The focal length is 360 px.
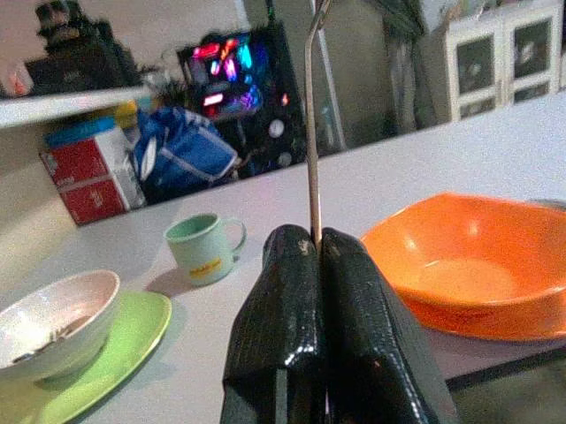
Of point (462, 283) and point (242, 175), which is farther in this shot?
point (242, 175)

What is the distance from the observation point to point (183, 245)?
1.451ft

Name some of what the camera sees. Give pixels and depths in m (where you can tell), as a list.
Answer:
- green plate [125, 344]: 0.387 m
- utensil [310, 132]
- white bowl [53, 318]: 0.415 m
- mint mug [202, 248]: 0.449 m
- blue bag [177, 155]: 0.943 m
- white cabinet [494, 53]

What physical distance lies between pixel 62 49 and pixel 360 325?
1.269m

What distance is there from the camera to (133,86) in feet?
3.715

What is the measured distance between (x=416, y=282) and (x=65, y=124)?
40.01 inches

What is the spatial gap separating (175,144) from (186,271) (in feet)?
1.884

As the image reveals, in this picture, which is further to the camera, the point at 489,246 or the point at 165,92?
the point at 165,92

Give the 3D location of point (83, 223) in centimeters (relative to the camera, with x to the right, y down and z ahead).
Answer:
(-52.5, 3.3, 92.3)

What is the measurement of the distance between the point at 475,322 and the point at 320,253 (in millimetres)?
230

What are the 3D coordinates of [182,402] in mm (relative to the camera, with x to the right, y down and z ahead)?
(-90, 165, 307)

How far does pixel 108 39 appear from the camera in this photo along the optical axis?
3.572 ft

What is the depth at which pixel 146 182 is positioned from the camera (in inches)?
37.41

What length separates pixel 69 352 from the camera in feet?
1.095

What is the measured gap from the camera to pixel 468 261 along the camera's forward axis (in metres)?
0.366

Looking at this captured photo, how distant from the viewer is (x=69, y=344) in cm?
33.0

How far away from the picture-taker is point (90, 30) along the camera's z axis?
3.410ft

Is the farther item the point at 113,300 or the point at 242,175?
the point at 242,175
